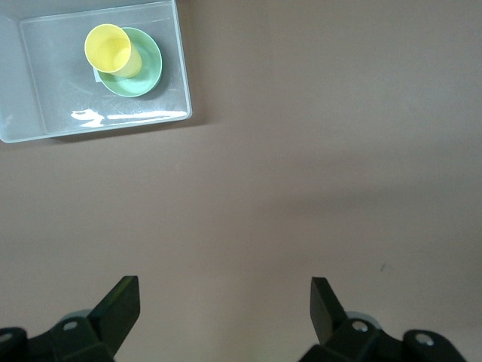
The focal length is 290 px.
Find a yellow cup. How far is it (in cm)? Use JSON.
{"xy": [109, 49], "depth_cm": 52.2}
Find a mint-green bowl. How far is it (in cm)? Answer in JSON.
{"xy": [136, 86], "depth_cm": 56.8}
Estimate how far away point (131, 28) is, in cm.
51.6
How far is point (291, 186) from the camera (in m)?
0.607
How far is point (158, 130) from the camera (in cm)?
58.2
